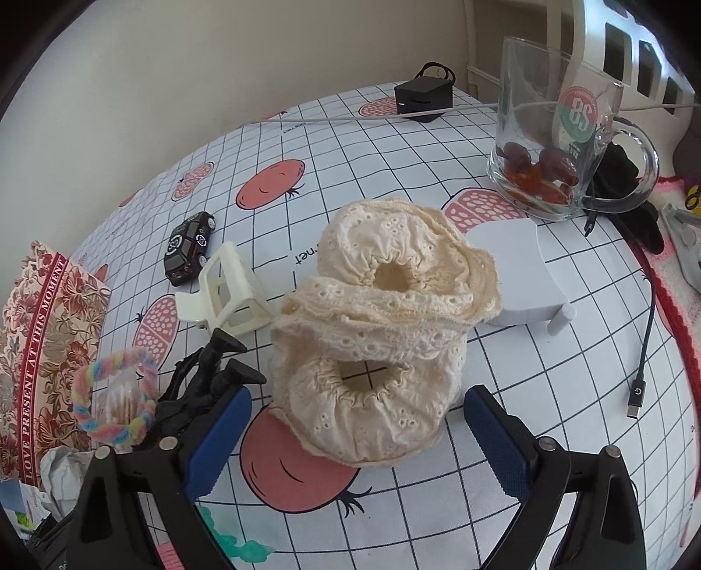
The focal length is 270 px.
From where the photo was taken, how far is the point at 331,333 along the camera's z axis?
88 millimetres

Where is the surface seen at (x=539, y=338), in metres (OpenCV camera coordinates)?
(0.099, 0.015, 0.119)

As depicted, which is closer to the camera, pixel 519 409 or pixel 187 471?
pixel 187 471

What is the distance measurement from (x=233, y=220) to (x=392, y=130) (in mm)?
177

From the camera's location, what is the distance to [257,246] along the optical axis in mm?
185

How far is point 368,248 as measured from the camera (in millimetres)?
102

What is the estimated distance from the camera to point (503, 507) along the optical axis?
87 mm

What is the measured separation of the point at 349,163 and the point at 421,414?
20.5 cm

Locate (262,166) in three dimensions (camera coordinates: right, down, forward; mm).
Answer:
(-96, -149, 240)

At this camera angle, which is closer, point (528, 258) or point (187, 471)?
point (187, 471)

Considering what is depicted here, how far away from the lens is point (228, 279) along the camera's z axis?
134 mm

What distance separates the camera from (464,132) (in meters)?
0.21

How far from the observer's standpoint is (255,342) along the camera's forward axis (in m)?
0.15

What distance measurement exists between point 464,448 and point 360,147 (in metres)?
0.25

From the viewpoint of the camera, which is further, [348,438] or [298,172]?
[298,172]

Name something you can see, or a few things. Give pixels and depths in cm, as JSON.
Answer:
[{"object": "black toy car", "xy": [188, 247], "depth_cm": 17.1}]

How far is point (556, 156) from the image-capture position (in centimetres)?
11.1

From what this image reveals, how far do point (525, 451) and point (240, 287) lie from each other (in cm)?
14.1
